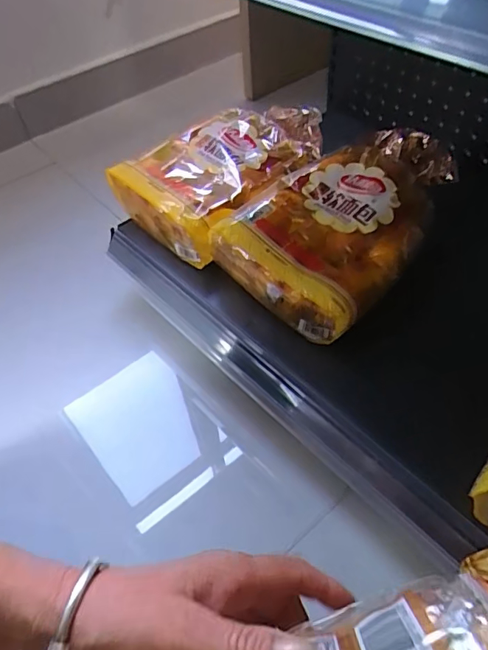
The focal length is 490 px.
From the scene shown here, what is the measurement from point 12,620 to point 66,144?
3.211 ft

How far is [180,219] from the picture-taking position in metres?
0.540

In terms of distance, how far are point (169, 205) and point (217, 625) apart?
1.432ft

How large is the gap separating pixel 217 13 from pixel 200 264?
0.688m

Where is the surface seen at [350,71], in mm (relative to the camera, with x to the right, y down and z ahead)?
(151, -358, 693)

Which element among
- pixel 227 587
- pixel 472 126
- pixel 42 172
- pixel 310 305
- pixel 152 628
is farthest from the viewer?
pixel 42 172

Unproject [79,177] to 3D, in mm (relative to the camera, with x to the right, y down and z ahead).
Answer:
(-286, -257, 854)

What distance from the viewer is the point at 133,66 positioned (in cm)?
99.7

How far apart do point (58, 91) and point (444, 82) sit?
0.665 metres

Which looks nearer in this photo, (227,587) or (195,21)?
(227,587)

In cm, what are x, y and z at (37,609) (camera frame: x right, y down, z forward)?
(-10.0, 13.7, 23.6)

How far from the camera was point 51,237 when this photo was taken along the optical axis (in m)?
0.802

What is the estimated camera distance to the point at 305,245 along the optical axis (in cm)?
52.0

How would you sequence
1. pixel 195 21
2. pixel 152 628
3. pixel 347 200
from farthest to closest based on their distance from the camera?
1. pixel 195 21
2. pixel 347 200
3. pixel 152 628

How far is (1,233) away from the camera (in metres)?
0.828

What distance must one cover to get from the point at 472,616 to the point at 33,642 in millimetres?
208

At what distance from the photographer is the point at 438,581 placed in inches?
9.53

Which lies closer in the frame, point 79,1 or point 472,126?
point 472,126

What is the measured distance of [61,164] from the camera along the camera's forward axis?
0.907m

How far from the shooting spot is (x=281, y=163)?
0.609m

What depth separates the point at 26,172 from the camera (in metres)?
0.911

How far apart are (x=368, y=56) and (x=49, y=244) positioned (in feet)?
1.827

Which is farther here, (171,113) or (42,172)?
(171,113)
